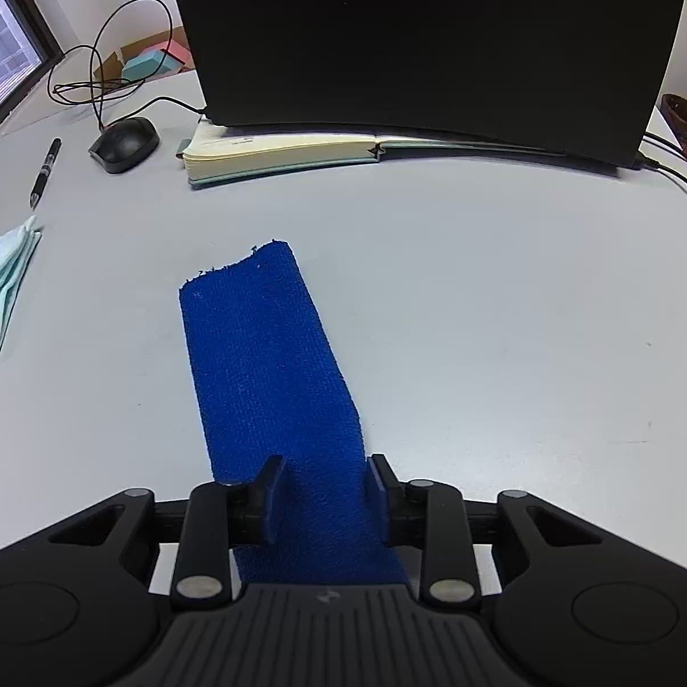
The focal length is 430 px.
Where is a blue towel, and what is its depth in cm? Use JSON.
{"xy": [266, 370], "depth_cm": 18.4}
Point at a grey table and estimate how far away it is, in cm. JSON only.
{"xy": [500, 313], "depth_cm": 21.2}
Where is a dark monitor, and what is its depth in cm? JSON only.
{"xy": [431, 60], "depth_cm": 20.6}
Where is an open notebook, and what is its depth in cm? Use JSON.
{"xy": [284, 156], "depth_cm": 27.9}
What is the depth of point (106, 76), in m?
1.265
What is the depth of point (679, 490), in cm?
15.1
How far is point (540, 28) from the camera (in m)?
0.163
